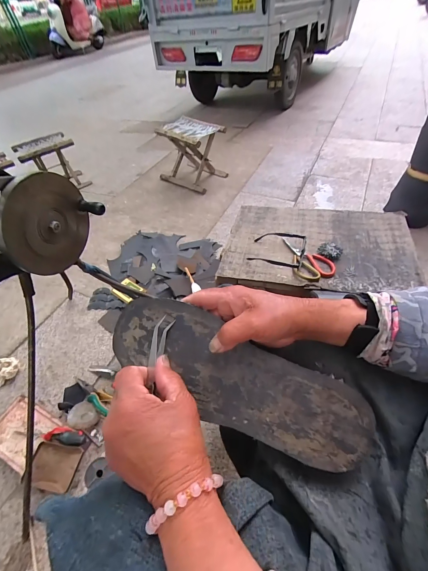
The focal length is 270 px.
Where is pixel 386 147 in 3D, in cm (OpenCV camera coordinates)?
(94.5, -75.4, 147.7)

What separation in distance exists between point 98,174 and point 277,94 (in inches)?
48.23

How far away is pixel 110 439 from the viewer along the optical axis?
216 mm

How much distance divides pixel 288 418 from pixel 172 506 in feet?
0.444

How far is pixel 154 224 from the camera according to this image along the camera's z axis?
124.2cm

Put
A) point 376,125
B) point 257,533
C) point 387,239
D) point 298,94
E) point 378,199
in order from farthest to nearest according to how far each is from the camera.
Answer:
point 298,94 → point 376,125 → point 378,199 → point 387,239 → point 257,533

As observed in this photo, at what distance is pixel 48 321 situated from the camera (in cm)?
92.1

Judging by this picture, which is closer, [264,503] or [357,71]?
[264,503]

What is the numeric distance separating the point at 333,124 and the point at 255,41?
660 millimetres

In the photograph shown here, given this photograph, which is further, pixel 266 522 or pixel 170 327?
pixel 170 327

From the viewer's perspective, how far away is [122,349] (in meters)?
0.310

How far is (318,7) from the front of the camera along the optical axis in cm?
148.0

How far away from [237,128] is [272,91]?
0.954 feet

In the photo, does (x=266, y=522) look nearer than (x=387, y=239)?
Yes

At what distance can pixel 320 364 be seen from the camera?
1.021ft

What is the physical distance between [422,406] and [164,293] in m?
0.754

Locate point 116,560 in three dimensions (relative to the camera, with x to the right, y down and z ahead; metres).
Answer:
(-0.070, 0.198, 0.193)

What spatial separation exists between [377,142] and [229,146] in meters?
0.842

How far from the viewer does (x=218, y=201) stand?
135.2cm

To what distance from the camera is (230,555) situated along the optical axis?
17.5 cm

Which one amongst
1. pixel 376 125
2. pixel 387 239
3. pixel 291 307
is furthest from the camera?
pixel 376 125

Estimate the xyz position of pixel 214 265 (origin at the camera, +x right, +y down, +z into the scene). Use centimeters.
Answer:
(0.1, -7.8, 103.5)

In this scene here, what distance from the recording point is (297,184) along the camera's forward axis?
4.441ft
